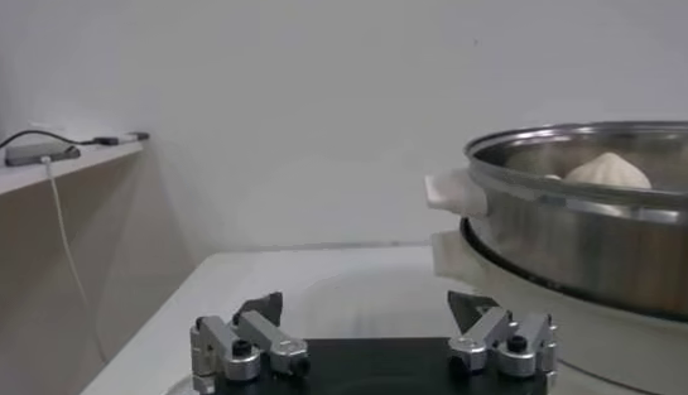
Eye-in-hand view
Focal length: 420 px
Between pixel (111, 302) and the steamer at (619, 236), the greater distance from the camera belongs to pixel (111, 302).
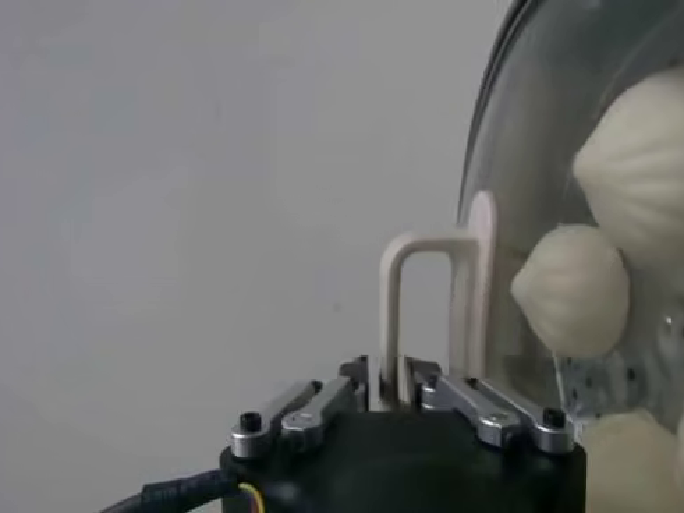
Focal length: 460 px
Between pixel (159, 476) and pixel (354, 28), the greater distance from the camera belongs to pixel (159, 476).
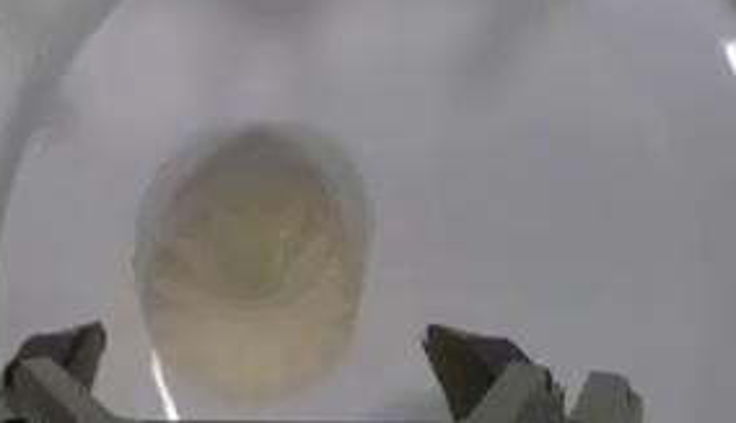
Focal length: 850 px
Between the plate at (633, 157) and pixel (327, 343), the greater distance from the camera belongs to the plate at (633, 157).
